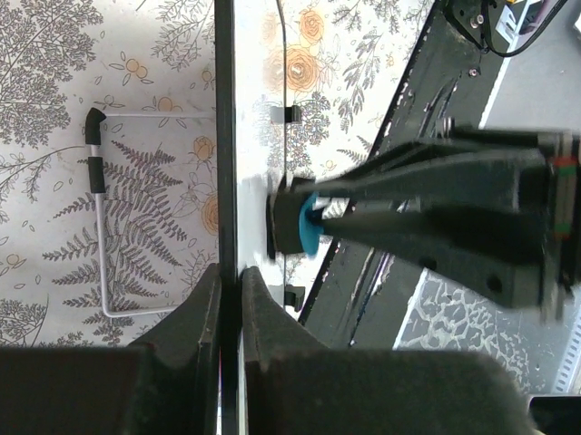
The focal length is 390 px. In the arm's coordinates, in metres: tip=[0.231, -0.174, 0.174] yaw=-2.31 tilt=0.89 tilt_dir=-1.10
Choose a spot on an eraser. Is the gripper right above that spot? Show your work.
Eraser: at (310, 226)
Going straight down, the gripper lands at: (148, 234)
Offset right in the picture ≈ 0.059 m
Offset up in the picture ≈ 0.014 m
Picture right, in the arm's axes = (cos(yaw), sin(yaw)) = (cos(-2.31), sin(-2.31)) = (-0.674, -0.739)
Picture up, in the arm's axes = (-sin(yaw), cos(yaw)) = (0.739, -0.674)
Move = offset right × picture right + offset up × picture up = 0.059 × (-0.674, -0.739) + 0.014 × (0.739, -0.674) = (-0.029, -0.053) m
Goal = tip + move = (0.231, -0.174) + (-0.029, -0.053) = (0.202, -0.227) m
Distance to move = √((-0.029)² + (-0.053)²) = 0.060 m
Lined up (within 0.02 m)? 0.060 ≥ 0.02, so no
